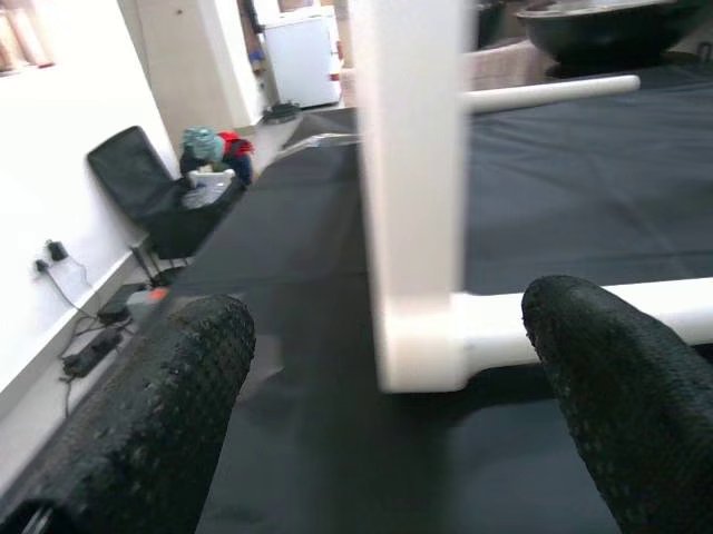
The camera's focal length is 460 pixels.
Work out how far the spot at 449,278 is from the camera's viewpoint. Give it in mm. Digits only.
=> 190
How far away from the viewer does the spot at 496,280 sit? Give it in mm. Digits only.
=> 313
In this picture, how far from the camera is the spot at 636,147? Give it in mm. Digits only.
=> 484
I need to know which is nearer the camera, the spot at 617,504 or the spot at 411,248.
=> spot at 617,504
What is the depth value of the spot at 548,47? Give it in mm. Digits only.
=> 918
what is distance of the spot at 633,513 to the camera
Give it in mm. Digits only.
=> 68
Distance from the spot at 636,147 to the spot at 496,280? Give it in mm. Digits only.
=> 297
